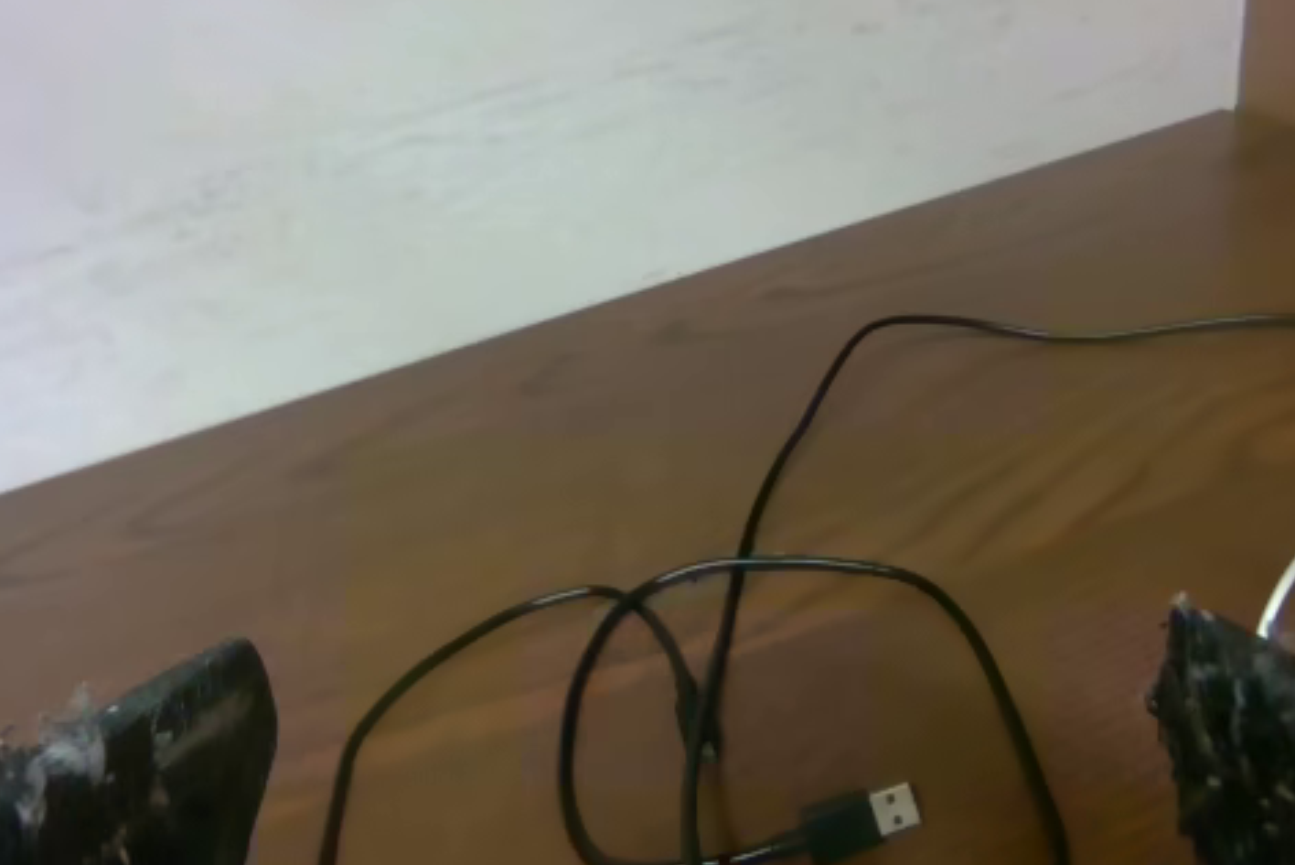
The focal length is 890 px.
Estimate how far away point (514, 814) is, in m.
0.29
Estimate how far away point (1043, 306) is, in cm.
49.1
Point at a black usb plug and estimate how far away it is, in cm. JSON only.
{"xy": [851, 822], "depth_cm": 25.5}
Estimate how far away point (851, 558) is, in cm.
35.7
